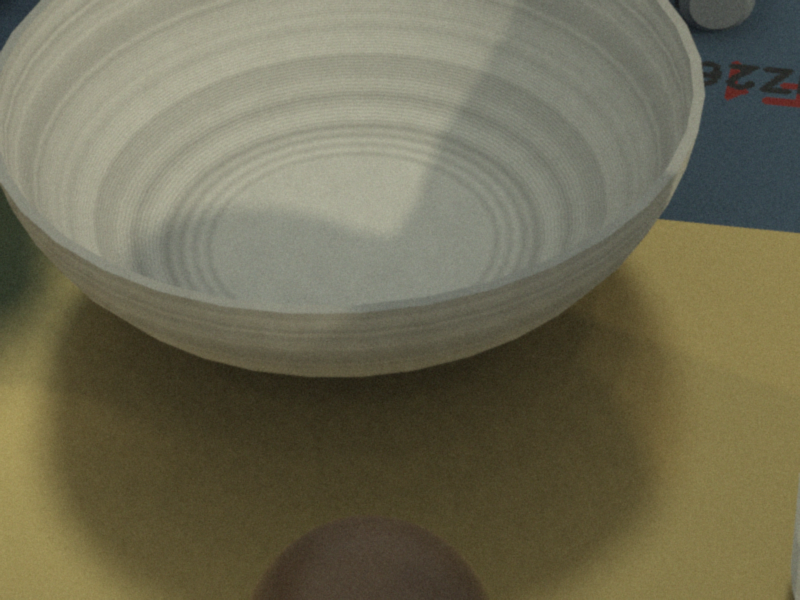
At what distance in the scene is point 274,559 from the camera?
54.2 centimetres

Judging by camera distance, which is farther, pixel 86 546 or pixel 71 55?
pixel 71 55

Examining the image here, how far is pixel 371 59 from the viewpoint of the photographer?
736 mm

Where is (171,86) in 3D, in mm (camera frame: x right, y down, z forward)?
(-67, -62, 722)

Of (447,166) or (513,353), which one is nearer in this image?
(513,353)

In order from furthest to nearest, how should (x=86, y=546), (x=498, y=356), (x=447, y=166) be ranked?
(x=447, y=166), (x=498, y=356), (x=86, y=546)

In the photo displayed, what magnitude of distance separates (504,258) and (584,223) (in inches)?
0.95

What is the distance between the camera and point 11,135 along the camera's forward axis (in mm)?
664

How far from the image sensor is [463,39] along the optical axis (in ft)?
2.40

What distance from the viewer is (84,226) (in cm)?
67.4

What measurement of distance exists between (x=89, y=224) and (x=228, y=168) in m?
0.06

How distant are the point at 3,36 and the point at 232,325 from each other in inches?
8.99

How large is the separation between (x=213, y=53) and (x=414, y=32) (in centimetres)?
6.0

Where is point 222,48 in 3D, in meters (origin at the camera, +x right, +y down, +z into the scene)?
(-0.052, -0.074, 0.731)

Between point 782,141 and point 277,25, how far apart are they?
15.3cm

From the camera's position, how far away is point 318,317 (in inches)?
23.06

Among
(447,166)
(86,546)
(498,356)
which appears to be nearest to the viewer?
(86,546)

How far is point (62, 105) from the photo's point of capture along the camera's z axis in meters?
0.69

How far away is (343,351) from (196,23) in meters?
0.17

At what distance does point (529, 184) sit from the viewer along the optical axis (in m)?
0.70

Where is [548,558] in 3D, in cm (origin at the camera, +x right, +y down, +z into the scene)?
(3.6, 6.3, 60.2)

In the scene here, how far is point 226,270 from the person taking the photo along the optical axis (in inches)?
26.94
